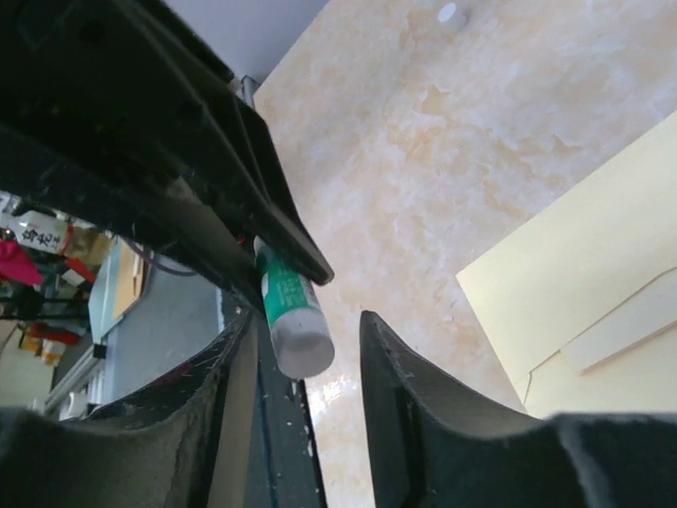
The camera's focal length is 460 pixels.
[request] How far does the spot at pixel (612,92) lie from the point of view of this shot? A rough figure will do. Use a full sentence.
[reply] In camera coordinates, the spot at pixel (612,92) has a depth of 323 millimeters.
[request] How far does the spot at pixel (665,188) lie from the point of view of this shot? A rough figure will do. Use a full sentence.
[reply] In camera coordinates, the spot at pixel (665,188) has a depth of 281 millimeters.
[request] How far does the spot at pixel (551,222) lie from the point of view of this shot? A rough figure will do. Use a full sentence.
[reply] In camera coordinates, the spot at pixel (551,222) has a depth of 325 millimeters.
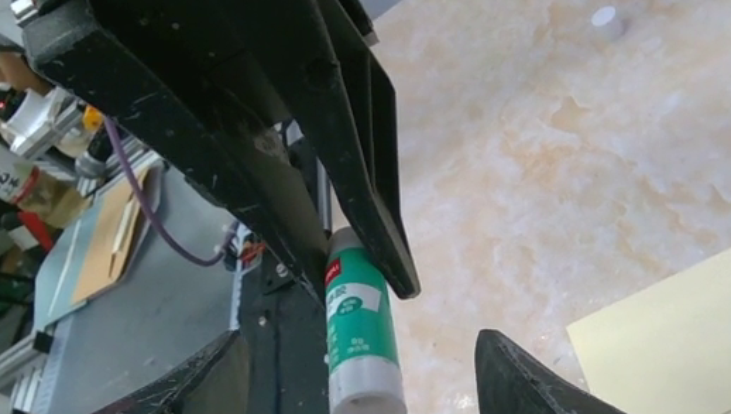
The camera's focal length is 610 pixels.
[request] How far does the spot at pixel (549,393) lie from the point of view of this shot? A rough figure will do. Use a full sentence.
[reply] In camera coordinates, the spot at pixel (549,393) has a depth of 99 millimeters.
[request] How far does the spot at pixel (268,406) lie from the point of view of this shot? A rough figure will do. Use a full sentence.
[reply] In camera coordinates, the spot at pixel (268,406) has a depth of 514 millimeters.
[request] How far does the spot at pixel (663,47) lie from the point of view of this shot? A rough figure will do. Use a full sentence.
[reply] In camera coordinates, the spot at pixel (663,47) has a depth of 463 millimeters.
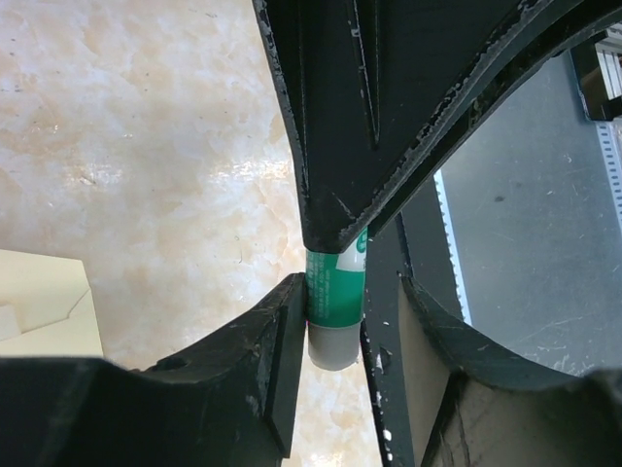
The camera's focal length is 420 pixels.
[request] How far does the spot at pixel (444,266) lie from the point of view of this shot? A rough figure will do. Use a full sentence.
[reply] In camera coordinates, the spot at pixel (444,266) has a depth of 420 millimeters.
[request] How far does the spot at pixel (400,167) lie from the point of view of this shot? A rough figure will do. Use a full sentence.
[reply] In camera coordinates, the spot at pixel (400,167) has a depth of 99 millimeters.
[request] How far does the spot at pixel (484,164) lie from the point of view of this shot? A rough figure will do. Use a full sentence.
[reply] In camera coordinates, the spot at pixel (484,164) has a depth of 473 millimeters.
